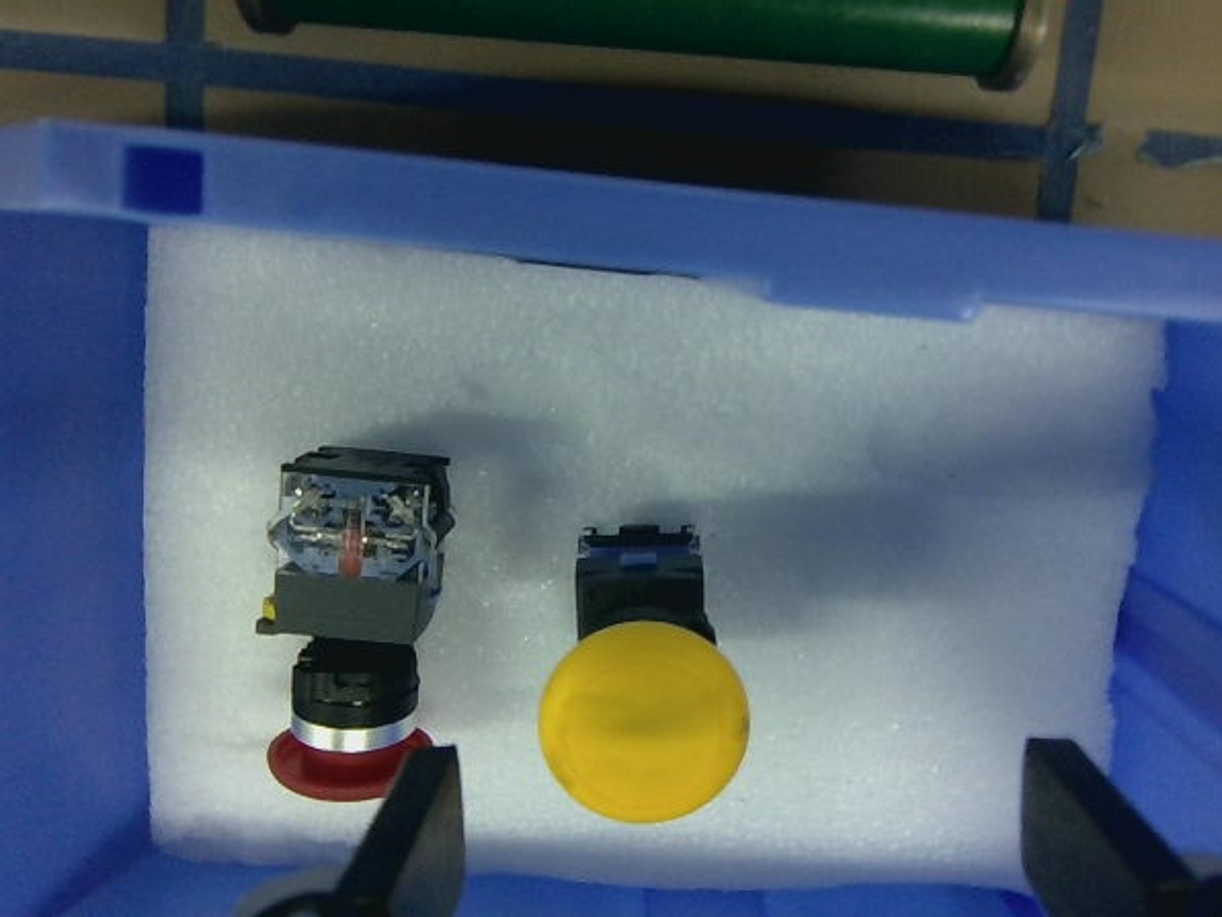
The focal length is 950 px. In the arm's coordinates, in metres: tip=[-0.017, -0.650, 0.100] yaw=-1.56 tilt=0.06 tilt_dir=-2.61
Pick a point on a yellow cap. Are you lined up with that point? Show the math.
Yellow cap: pixel (644, 706)
Where the gripper would land: (726, 720)
Gap right in the picture ≈ -0.015 m
Gap up in the picture ≈ 0.003 m
Picture right, in the arm's axes = (cos(yaw), sin(yaw)) = (cos(-1.56), sin(-1.56)) = (0.011, -1.000)
Picture up, in the arm's axes = (-sin(yaw), cos(yaw)) = (1.000, 0.011)
Move = gap right × picture right + gap up × picture up = -0.015 × (0.011, -1.000) + 0.003 × (1.000, 0.011) = (0.003, 0.015) m
Goal = tip + move = (-0.017, -0.650) + (0.003, 0.015) = (-0.014, -0.635) m
Length of the move = √(0.003² + 0.015²) = 0.015 m
Lined up (within 0.02 m)? 0.015 < 0.02, so yes
